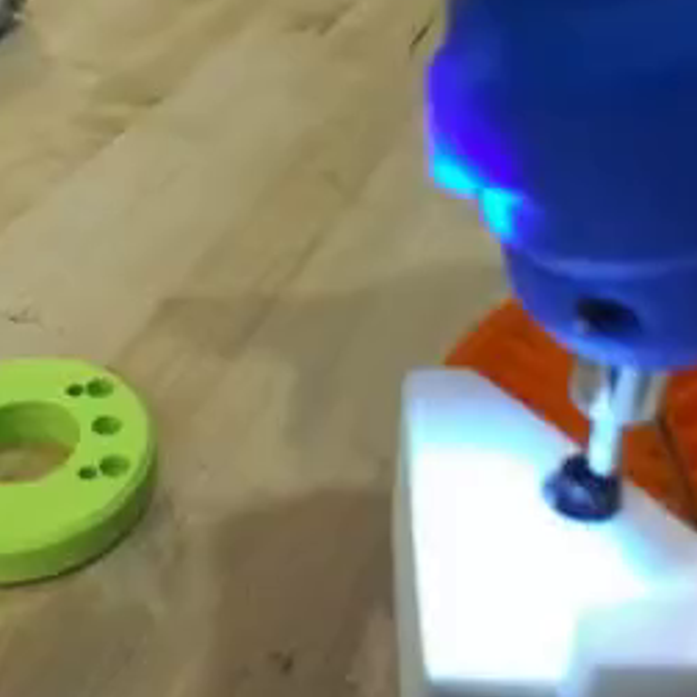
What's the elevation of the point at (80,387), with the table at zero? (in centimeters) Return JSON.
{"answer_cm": 1.8}

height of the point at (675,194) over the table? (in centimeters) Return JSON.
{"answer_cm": 23.5}

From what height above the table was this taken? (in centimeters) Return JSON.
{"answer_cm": 28.0}

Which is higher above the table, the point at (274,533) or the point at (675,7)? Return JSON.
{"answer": "point at (675,7)"}

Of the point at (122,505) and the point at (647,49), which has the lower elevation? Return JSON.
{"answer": "point at (122,505)"}

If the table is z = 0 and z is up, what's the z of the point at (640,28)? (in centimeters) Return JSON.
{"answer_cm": 25.0}

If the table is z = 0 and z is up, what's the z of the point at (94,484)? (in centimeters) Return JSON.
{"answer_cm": 2.0}

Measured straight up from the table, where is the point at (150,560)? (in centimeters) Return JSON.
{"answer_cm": 0.0}

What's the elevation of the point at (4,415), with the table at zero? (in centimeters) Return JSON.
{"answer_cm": 1.6}

